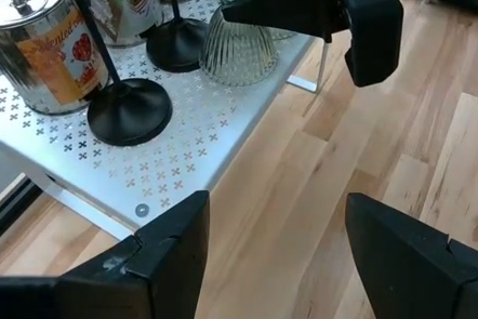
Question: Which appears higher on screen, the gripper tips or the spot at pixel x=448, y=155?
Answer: The spot at pixel x=448, y=155.

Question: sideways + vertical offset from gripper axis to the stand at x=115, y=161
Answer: 113 millimeters to the left, then 43 millimeters down.

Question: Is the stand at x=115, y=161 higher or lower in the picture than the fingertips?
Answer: Higher.

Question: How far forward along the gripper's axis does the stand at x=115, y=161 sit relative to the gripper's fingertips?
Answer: About 155 millimeters.

